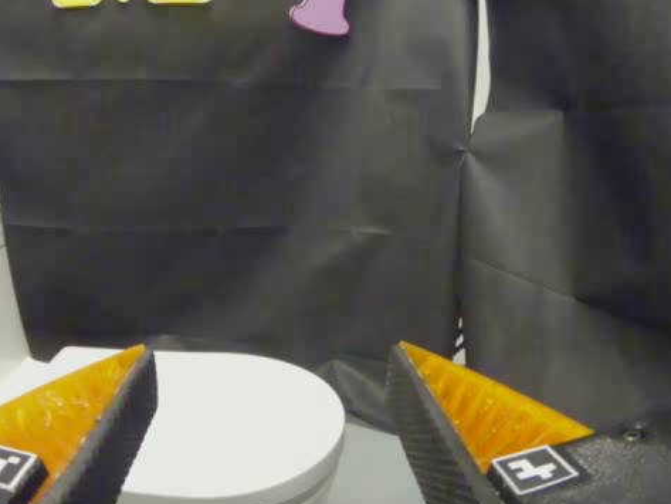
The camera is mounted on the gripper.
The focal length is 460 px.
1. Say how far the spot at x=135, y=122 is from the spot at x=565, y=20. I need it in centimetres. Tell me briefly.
94.9 centimetres or so.
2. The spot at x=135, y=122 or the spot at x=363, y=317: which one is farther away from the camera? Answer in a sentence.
That's the spot at x=363, y=317.
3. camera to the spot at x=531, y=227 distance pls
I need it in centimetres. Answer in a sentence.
Its depth is about 82.6 centimetres.
